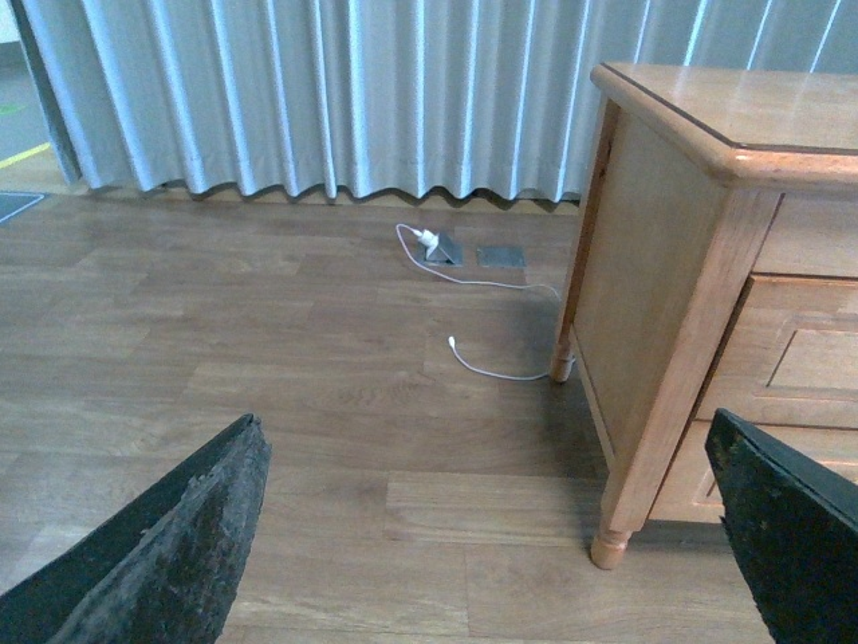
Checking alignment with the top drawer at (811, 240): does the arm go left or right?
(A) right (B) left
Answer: (A)
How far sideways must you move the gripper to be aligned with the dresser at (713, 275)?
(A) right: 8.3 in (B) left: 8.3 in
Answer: (A)
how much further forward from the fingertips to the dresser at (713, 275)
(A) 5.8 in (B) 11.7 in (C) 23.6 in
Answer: (B)
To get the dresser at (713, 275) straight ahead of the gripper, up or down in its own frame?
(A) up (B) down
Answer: (B)
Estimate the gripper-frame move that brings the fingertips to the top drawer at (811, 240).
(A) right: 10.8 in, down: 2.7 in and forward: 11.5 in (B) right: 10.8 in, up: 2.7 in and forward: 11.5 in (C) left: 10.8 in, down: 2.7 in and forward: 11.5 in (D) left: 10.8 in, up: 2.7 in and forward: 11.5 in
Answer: (A)
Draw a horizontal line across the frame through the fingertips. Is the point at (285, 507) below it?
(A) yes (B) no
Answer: (A)
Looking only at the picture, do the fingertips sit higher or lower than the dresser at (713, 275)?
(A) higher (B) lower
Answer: (B)
